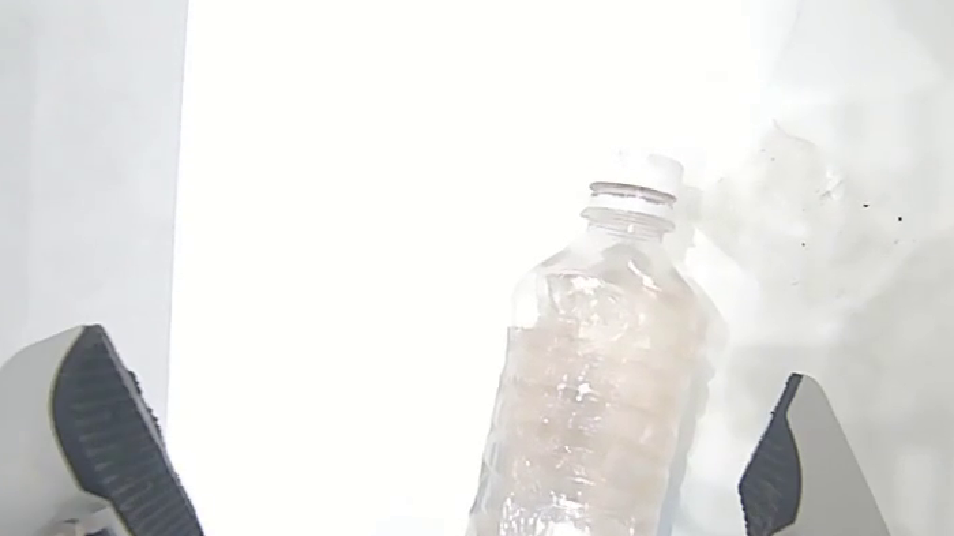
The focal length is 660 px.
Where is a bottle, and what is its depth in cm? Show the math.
Position in the image: (601, 366)
Endpoints: (495, 403), (680, 441)
Span in pixels = sqrt((680 - 495)**2 + (441 - 403)**2) = 189 px
True span ~ 6.3 cm
Depth = focal length * true span / span in pixels = 660 * 6.3 / 189 = 22.0 cm
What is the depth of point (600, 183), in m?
0.214
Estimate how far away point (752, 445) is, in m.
0.241
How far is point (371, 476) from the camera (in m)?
0.300
